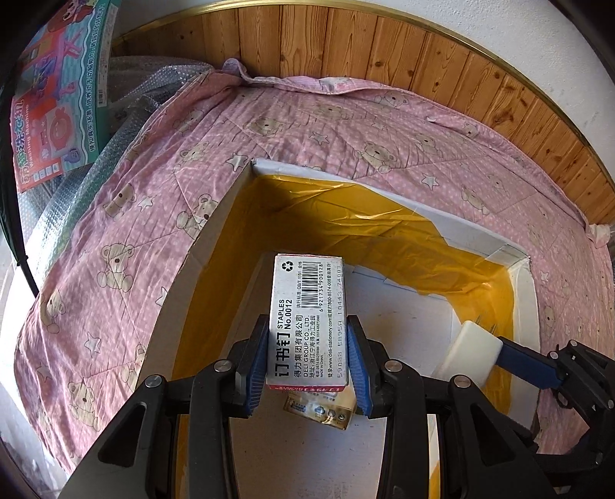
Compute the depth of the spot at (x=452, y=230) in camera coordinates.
about 14.0 cm
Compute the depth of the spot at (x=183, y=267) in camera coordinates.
about 10.6 cm
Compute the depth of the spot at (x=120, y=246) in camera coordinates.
about 21.7 cm
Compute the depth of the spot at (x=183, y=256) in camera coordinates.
about 23.2 cm
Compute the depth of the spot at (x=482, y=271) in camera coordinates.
about 16.4 cm
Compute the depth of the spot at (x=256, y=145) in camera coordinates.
about 29.5 cm
